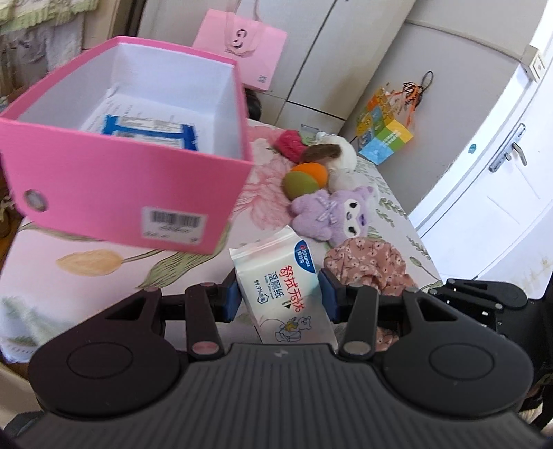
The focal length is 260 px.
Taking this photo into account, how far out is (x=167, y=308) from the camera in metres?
0.086

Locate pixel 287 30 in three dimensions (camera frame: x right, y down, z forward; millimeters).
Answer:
(31, -716, 823)

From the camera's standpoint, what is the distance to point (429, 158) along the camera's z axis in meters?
0.732

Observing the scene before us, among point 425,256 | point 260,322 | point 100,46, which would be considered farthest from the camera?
point 425,256

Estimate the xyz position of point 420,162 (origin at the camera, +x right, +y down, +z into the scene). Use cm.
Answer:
(47.6, -17.1, 76.5)

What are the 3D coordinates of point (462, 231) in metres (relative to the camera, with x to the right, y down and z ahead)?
(0.757, 0.076, 0.870)

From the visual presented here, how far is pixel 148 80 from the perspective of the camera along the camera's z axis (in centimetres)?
32.9

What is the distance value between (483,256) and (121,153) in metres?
1.516

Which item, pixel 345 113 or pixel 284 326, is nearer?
pixel 284 326

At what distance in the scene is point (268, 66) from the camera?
807 mm

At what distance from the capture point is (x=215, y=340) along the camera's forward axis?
6.5cm

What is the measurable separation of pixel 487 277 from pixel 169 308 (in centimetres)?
176.0

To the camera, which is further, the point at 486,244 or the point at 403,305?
the point at 486,244

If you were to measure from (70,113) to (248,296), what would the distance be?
0.287 meters

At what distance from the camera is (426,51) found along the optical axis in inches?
29.98

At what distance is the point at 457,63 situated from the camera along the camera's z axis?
0.621 m

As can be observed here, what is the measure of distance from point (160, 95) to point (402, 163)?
802 mm

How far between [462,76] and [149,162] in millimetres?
934

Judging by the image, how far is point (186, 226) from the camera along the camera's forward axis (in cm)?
19.0

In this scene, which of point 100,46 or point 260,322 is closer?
point 260,322

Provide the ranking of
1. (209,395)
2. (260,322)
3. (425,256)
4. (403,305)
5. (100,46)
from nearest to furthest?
(209,395), (403,305), (260,322), (100,46), (425,256)

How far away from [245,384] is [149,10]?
3.538 ft

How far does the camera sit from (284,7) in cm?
74.8
